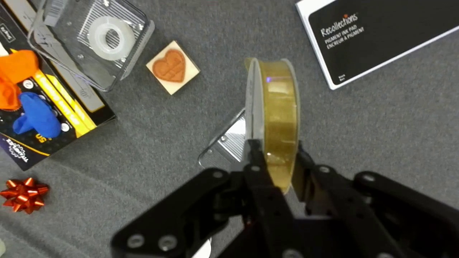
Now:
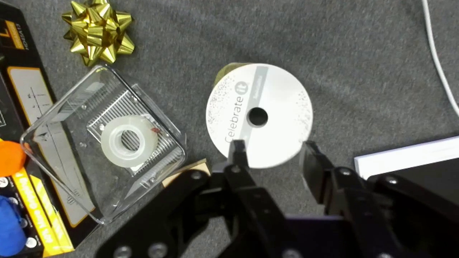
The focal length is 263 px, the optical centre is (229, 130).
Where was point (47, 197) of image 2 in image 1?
[64, 90]
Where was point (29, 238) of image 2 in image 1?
[62, 124]
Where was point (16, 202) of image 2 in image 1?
[44, 98]
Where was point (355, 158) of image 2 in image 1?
[296, 4]
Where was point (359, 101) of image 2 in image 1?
out of view
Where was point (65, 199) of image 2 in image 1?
[78, 92]
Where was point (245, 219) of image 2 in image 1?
on the gripper
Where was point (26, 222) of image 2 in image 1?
[56, 112]
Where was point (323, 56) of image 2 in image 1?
out of view
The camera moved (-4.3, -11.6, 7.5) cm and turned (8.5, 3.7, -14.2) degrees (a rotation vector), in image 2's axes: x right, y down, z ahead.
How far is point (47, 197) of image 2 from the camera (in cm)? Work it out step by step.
Match in image 1: (64, 90)
Lens distortion: small
Without the rotation = (64, 90) rotated by (-8.5, -3.7, 14.2) degrees = (54, 86)
Shift in y = 86 - 197 = -111 px
Pixels from centre = 86 - 130 = -44 px
Depth = (focal length * move down - pixels from centre * move ahead) / shift = (263 * (-11.6) - (-44) * 7.5) / (-111) = (-3050.8 - (-330)) / (-111) = -2720.8 / (-111) = 24.5 cm
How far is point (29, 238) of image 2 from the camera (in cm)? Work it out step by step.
Match in image 1: (62, 124)
Lens distortion: small
Without the rotation = (62, 124) rotated by (-8.5, -3.7, 14.2) degrees = (40, 119)
Shift in y = 119 - 238 = -119 px
Pixels from centre = 119 - 130 = -11 px
Depth = (focal length * move down - pixels from centre * move ahead) / shift = (263 * (-11.6) - (-11) * 7.5) / (-119) = (-3050.8 - (-82.5)) / (-119) = -2968.3 / (-119) = 24.9 cm
